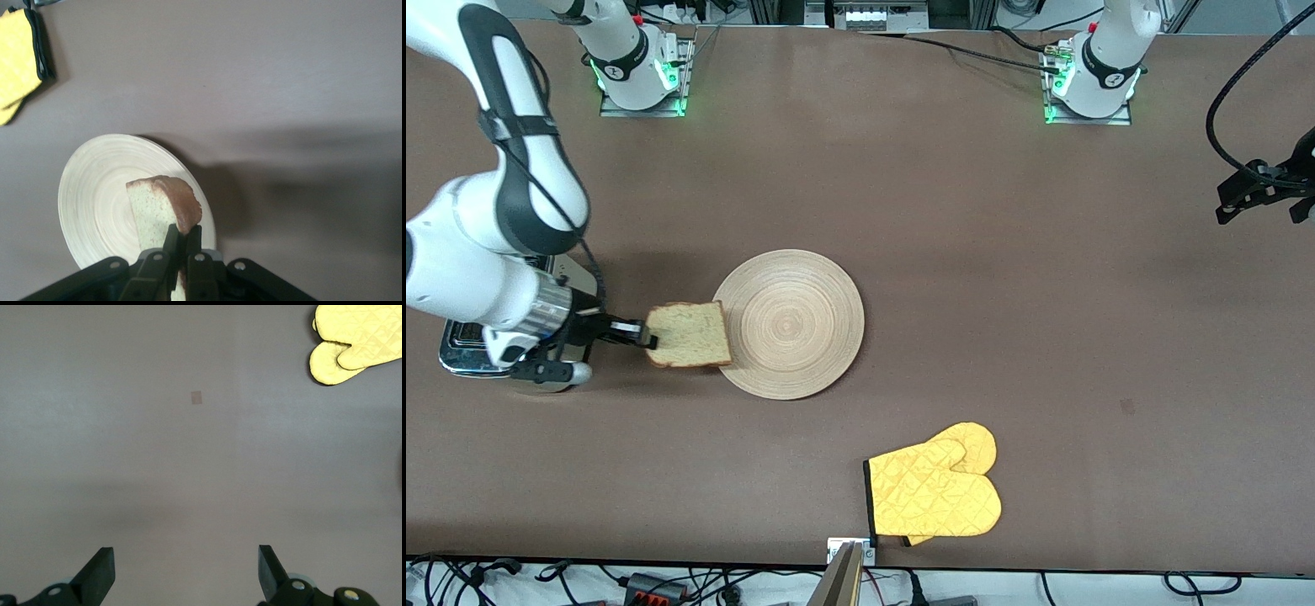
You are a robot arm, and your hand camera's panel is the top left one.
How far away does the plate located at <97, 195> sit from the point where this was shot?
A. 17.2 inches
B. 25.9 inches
A

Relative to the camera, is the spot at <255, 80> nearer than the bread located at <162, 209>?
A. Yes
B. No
B

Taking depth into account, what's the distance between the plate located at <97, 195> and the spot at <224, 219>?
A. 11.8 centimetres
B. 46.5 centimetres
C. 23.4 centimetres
C

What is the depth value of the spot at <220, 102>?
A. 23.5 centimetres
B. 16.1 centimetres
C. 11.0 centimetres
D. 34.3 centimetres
D

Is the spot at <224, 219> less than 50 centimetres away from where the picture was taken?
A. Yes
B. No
A

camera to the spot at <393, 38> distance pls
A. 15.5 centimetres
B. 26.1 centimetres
B

